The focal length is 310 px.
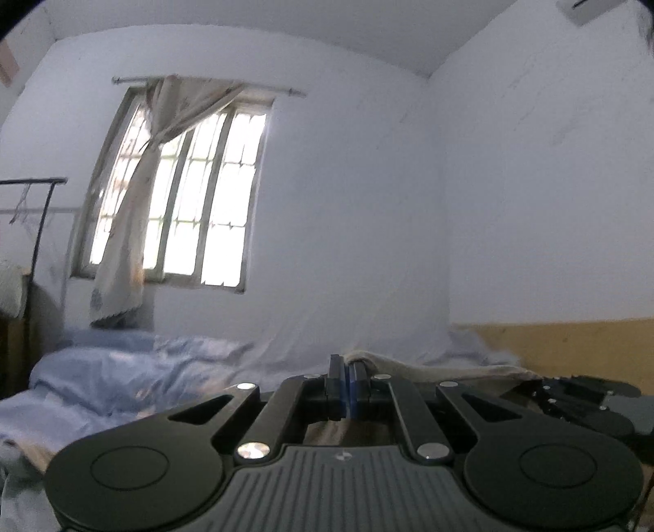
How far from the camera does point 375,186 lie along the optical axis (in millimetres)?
1638

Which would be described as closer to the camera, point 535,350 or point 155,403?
point 155,403

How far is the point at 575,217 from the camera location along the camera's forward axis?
0.935m

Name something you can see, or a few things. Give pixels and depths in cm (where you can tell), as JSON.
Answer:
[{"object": "wooden headboard", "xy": [572, 344], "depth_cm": 90.1}, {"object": "rumpled light-blue duvet", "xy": [123, 373], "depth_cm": 76.8}, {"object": "tied curtain", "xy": [135, 198], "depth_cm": 110.7}, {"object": "beige garment", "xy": [433, 370]}]

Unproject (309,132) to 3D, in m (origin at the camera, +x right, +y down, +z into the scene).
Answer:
(-0.182, -0.863, 1.545)

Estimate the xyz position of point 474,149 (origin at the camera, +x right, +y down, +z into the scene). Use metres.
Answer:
(0.770, -0.809, 1.537)

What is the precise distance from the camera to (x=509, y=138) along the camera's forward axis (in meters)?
1.269

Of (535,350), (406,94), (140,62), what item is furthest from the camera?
(406,94)

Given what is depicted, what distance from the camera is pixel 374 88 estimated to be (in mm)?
1745

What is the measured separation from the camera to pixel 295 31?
1.547 metres

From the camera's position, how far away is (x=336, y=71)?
1658mm

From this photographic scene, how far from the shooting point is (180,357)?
0.953 m

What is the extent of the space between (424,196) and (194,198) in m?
1.310

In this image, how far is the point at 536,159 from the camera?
111.9 cm

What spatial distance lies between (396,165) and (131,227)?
1.464 m

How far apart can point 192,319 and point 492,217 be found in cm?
153.0

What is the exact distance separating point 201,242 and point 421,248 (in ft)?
3.874

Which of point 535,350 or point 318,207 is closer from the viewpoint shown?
point 535,350
